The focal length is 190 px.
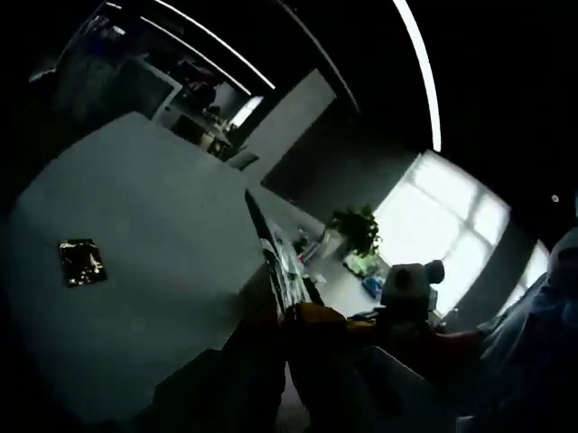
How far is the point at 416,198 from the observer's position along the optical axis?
224.4cm

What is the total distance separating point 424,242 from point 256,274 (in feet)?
8.09

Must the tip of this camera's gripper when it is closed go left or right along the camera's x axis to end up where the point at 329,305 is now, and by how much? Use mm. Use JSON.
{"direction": "right", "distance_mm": 107}

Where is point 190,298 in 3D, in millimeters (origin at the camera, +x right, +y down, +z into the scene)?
(-142, 113, 221)

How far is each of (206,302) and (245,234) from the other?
295 mm

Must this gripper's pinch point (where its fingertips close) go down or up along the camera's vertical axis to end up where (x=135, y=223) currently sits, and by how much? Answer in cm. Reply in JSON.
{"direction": "up", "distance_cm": 3.9}

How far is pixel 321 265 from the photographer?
0.76 m

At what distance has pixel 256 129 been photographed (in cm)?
261.7

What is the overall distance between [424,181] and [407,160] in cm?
44.6

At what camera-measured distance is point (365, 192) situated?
2.70m

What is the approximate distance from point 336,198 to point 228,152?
70.69 inches

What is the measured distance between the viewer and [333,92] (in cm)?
277.7

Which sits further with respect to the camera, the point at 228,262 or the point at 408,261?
the point at 408,261

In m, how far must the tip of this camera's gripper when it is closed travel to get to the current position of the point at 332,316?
0.05

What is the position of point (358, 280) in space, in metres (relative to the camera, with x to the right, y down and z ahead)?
(0.374, 0.358, 0.993)

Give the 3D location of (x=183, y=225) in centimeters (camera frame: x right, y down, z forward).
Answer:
(-22.2, 1.7, 34.6)

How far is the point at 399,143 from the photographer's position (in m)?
2.61

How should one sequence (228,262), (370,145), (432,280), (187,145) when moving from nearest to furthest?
(432,280) < (228,262) < (187,145) < (370,145)

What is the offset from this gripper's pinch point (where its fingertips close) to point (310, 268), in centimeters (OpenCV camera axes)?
(3.0, 3.0, 16.4)

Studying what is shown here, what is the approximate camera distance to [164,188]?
387 millimetres

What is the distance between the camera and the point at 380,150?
276.9 centimetres

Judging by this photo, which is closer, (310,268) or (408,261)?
(310,268)

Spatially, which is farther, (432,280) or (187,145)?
(187,145)

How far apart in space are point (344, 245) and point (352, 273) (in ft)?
0.69

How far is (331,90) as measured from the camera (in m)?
2.74

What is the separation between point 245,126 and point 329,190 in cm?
174.3

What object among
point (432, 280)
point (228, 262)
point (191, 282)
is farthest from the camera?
point (228, 262)
